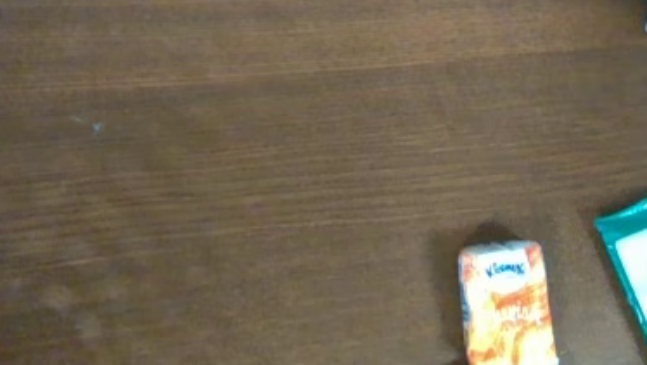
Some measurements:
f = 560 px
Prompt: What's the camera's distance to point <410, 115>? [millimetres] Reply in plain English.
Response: About 376 mm.

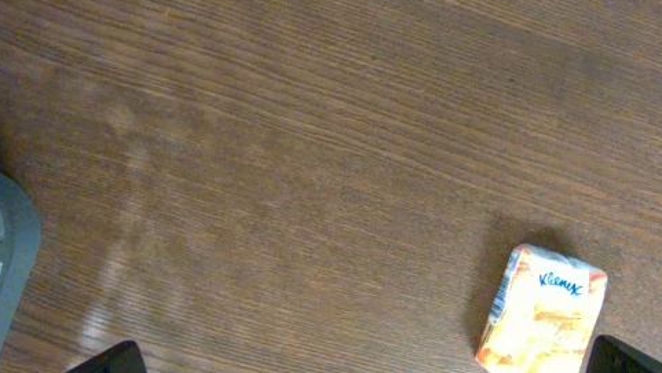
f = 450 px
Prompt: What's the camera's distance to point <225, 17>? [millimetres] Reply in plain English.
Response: About 278 mm.

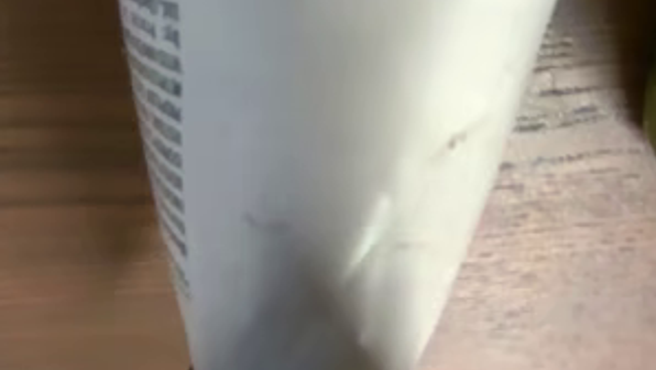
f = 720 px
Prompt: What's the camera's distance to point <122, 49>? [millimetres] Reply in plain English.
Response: About 133 mm.

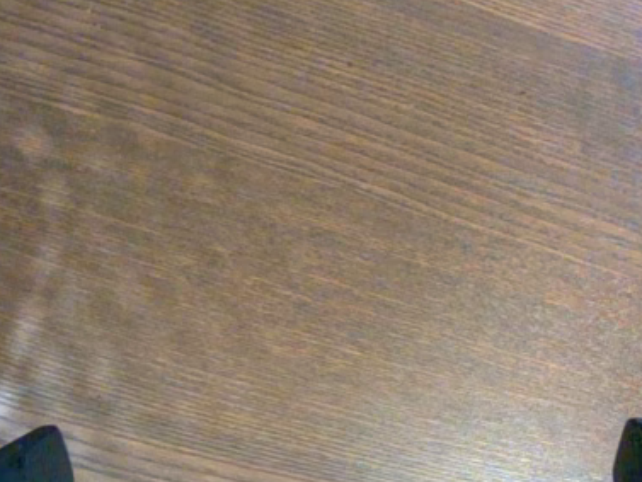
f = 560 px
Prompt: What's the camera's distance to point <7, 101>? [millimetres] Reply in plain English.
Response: About 268 mm.

